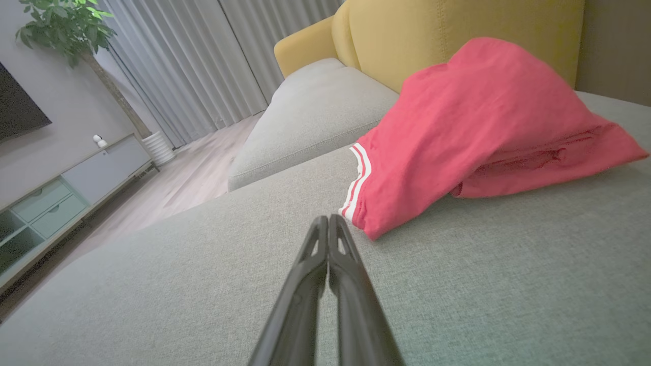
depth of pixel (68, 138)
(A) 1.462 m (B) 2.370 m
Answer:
B
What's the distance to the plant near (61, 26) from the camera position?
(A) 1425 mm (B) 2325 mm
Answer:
B
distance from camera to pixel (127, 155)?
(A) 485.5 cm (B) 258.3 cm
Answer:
B
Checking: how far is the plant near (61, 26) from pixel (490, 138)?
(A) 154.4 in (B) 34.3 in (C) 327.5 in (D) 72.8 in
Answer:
A
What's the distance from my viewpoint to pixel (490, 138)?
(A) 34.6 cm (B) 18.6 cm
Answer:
B
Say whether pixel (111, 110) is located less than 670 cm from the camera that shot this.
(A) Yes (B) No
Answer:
A
